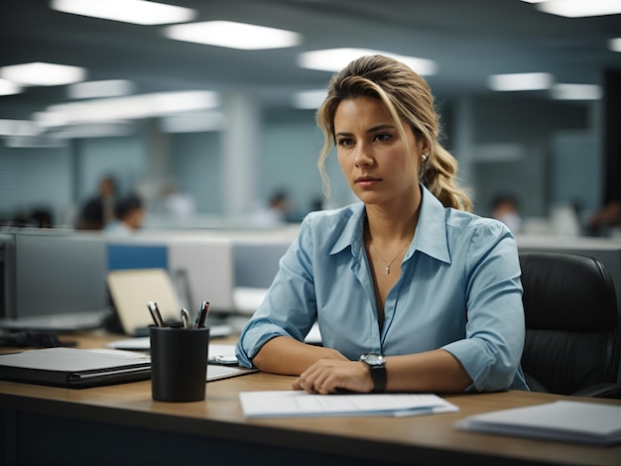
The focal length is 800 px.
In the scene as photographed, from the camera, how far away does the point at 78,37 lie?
8.42 m

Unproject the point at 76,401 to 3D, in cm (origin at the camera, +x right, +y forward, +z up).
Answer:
(-39, 133, -28)

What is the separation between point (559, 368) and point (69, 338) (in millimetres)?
1425

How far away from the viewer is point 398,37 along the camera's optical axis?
28.6 feet

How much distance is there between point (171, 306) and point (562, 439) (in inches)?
70.1

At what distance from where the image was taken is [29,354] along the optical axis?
5.41 ft

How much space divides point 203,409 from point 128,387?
27cm

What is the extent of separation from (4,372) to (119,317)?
964 millimetres

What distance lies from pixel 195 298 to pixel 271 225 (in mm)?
8850

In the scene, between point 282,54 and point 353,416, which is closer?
point 353,416

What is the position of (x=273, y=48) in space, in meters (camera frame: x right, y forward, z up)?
(-0.44, 9.34, 2.17)

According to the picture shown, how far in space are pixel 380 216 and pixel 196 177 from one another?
608 inches

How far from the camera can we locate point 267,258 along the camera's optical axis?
113 inches

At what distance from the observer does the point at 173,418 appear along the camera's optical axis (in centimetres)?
121

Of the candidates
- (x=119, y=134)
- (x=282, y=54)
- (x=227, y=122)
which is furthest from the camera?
(x=119, y=134)

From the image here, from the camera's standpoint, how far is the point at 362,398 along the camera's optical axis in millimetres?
1302

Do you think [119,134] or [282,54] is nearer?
[282,54]

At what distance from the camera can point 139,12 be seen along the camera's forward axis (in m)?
7.15

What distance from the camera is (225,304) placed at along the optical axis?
2797 millimetres

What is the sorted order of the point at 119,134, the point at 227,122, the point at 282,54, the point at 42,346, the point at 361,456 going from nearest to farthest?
the point at 361,456 → the point at 42,346 → the point at 282,54 → the point at 227,122 → the point at 119,134

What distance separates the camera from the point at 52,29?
25.7 ft

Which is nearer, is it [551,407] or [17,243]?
[551,407]

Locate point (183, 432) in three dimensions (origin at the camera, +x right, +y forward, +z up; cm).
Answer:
(-19, 121, -31)
